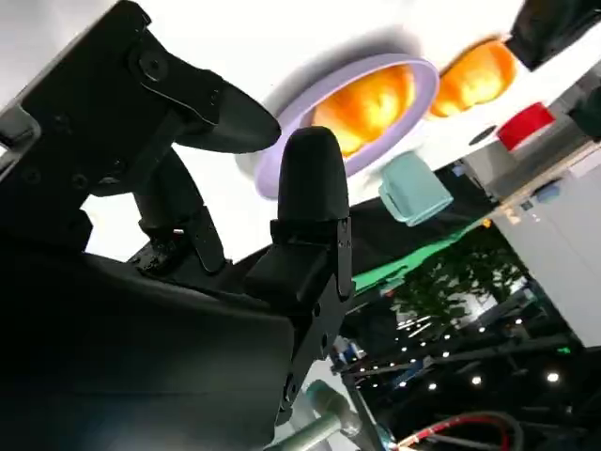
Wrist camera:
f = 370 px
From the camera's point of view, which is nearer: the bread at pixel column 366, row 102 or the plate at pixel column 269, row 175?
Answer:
bread
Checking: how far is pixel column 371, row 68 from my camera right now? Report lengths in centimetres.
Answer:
26.0
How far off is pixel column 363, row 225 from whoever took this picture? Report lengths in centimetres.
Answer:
103.2
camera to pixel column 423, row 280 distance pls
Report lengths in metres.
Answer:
4.391
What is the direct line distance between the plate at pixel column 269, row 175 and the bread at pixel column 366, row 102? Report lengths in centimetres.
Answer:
11.3
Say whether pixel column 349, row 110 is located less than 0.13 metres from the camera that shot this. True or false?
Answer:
false
